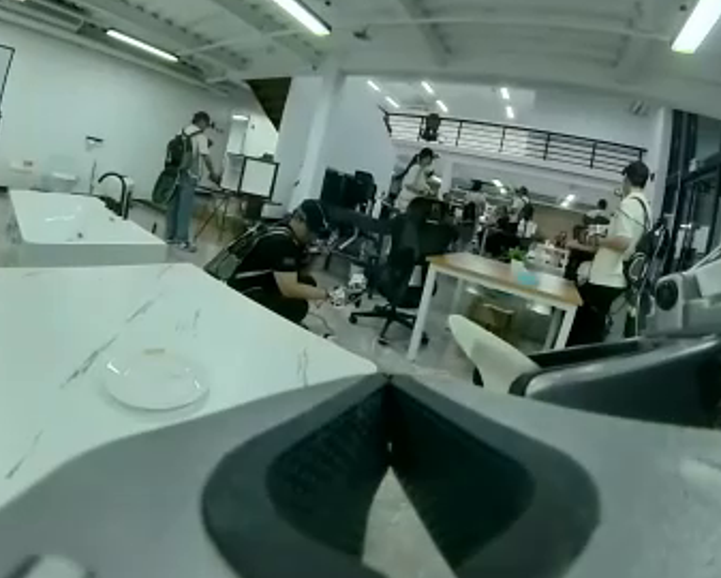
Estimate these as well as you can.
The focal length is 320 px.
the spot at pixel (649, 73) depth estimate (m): 1.94
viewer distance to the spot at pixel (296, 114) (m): 4.01
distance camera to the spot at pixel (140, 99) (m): 3.95
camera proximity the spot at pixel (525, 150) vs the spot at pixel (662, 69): spot at pixel (662, 69)
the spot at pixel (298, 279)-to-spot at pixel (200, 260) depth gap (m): 1.46
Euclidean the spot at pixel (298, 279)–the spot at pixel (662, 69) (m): 3.73
